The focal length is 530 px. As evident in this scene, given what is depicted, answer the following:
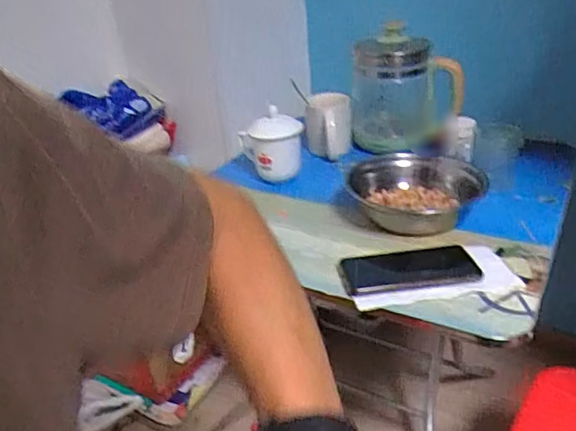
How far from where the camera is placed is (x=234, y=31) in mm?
1114

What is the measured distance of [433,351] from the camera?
1051 millimetres

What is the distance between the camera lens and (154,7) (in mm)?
1171

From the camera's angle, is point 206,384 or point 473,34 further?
point 206,384

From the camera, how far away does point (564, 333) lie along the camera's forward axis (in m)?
1.04

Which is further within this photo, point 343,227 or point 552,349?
point 552,349

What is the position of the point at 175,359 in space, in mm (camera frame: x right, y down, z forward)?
(-193, 249, 922)

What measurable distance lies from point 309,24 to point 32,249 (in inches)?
35.58

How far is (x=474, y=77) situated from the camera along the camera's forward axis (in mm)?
933

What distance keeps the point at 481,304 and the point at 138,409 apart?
2.449 ft

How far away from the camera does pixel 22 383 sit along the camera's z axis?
0.23 metres

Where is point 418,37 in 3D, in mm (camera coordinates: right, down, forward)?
(210, -287, 862)

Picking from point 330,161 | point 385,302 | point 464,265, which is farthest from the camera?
point 330,161

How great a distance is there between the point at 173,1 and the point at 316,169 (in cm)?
54.4

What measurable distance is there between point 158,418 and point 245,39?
0.79 meters

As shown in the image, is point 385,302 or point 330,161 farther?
point 330,161

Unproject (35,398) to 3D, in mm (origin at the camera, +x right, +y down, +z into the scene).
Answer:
(-110, 80, 233)

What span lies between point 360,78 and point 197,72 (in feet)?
1.50

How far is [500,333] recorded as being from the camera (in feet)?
1.84

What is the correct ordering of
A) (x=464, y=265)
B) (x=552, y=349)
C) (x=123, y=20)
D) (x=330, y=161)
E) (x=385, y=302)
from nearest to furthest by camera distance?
1. (x=385, y=302)
2. (x=464, y=265)
3. (x=330, y=161)
4. (x=552, y=349)
5. (x=123, y=20)

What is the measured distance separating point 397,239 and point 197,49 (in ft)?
2.25

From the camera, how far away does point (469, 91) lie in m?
0.97

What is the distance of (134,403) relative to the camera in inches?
40.97
